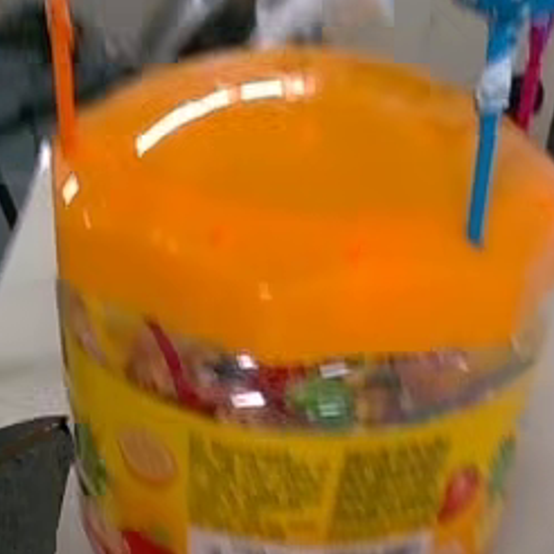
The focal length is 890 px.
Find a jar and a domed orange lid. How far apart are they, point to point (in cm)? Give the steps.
Jar: pixel (300, 359), depth ≈ 18.7 cm
Domed orange lid: pixel (320, 228), depth ≈ 18.7 cm
Offset across the image ≈ 2.8 cm
Depth offset = 18.7 - 18.7 = 0.0 cm
Straight-line distance = √(offset across the image² + depth offset²) = √(2.8² + 0.0²) = 2.8 cm
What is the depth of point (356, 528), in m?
0.213
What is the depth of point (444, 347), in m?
0.194
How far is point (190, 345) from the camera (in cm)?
18.8
